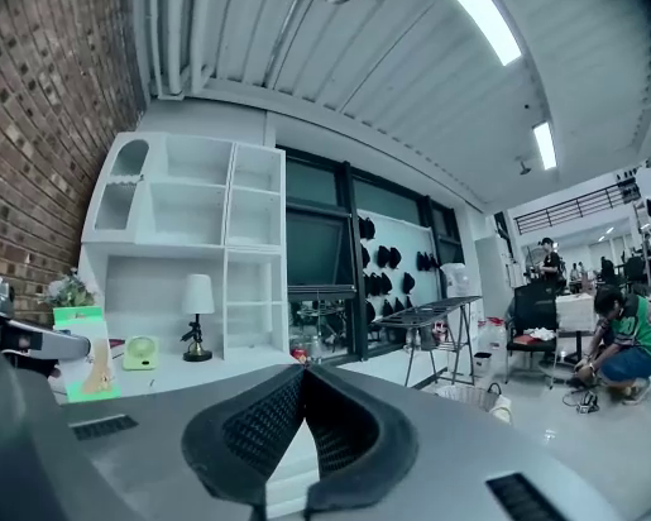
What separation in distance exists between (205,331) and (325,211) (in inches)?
57.74

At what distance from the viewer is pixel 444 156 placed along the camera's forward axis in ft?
7.968

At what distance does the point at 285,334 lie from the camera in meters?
0.846

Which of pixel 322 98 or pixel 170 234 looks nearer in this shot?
pixel 170 234

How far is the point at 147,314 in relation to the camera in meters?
0.775

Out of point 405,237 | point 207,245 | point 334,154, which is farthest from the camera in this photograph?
point 405,237

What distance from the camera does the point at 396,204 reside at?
8.808ft

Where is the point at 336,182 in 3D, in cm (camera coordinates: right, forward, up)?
(14.5, 222.8, 93.0)

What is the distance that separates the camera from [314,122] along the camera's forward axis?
5.546 ft

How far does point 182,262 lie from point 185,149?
0.682 metres

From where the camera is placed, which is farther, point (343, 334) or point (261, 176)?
point (343, 334)

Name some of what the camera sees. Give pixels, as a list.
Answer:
- box (101, 373)

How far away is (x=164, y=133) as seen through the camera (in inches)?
29.14

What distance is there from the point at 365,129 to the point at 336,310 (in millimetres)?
2049

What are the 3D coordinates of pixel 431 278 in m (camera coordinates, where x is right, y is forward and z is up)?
(1.565, 2.659, -0.254)

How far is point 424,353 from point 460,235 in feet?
8.350

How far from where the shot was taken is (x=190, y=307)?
0.667 meters

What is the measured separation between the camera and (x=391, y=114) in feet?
6.044
